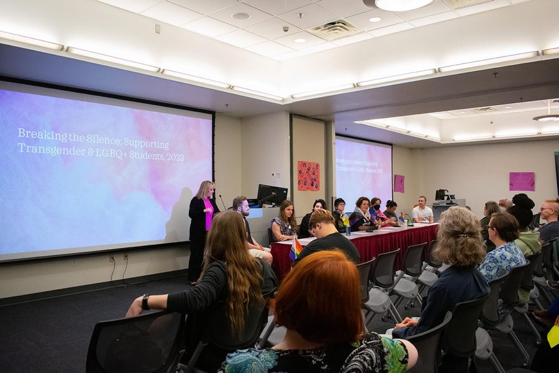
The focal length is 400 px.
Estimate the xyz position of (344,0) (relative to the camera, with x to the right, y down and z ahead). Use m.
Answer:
(0.76, -2.16, 4.61)

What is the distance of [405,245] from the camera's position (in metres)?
6.18

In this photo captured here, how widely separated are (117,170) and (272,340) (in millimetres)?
4371

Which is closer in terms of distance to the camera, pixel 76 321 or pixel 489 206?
pixel 76 321

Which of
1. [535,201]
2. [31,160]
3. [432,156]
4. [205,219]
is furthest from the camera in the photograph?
[432,156]

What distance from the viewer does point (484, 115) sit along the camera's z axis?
1120 cm

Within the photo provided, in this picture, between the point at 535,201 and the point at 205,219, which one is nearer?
the point at 205,219

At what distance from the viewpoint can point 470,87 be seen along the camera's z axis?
19.3ft

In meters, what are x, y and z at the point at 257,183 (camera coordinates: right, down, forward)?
(-0.43, -0.05, 7.62)

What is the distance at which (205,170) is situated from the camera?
702 centimetres

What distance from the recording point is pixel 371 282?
3.71 m

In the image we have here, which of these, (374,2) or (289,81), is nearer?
(374,2)

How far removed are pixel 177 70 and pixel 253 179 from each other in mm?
2835

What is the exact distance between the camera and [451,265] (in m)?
2.17

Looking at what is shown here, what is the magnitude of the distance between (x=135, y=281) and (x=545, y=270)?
562 cm

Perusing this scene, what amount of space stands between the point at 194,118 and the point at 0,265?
11.6 ft

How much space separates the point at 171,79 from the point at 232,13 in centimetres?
116

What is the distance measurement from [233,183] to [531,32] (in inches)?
207

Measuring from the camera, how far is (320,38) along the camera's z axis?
5.87 metres

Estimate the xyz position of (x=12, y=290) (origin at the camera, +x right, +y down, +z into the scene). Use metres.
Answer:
(-3.39, 1.32, 5.03)

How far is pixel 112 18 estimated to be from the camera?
478cm

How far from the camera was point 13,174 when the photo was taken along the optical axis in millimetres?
4973

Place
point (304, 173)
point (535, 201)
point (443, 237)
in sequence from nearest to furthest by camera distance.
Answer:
point (443, 237) < point (304, 173) < point (535, 201)
